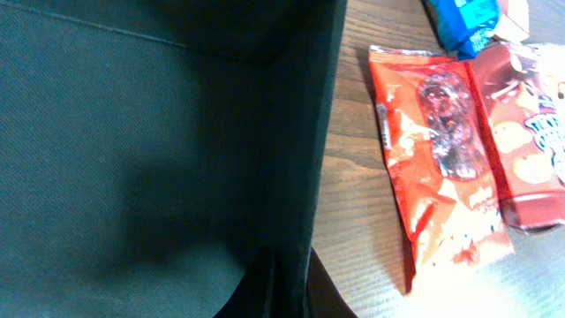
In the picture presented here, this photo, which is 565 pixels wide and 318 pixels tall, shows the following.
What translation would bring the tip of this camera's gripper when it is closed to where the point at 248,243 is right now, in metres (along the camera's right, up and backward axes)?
(-0.018, -0.010, -0.052)

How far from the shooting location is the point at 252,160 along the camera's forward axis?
15.5cm

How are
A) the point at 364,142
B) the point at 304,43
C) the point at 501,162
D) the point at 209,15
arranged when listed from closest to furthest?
the point at 304,43, the point at 209,15, the point at 364,142, the point at 501,162

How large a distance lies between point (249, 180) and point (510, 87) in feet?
0.687

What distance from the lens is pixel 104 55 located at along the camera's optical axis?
0.131 meters

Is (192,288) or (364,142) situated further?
(364,142)

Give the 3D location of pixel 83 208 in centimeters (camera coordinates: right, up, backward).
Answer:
(-8.6, -2.1, -12.1)

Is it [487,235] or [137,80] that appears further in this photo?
[487,235]

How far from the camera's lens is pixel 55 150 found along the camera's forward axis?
0.389 feet

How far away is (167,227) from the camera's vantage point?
136 mm

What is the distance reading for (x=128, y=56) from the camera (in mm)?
136

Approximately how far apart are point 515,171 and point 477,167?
0.036 metres

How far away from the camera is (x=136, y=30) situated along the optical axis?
13.6 centimetres

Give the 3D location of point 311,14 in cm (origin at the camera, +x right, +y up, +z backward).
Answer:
(0.9, 5.2, -10.2)

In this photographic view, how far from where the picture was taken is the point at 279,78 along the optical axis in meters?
0.140

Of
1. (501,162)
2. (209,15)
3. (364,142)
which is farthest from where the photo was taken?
(501,162)

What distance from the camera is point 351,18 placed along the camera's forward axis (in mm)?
204

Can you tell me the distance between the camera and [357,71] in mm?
201

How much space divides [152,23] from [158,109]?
0.131 ft

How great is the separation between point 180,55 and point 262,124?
0.055m

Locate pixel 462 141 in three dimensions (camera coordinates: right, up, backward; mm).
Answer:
(124, 12, -200)

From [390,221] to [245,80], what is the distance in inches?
5.30

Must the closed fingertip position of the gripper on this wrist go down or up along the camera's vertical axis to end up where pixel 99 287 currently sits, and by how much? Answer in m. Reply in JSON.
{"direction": "down", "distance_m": 0.021}

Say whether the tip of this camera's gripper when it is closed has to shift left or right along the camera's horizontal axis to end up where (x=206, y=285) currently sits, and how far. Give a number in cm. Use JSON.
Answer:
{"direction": "left", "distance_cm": 3.7}

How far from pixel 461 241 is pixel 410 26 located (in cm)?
17.2

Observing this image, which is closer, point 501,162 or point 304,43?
point 304,43

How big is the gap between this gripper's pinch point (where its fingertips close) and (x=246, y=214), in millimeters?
58
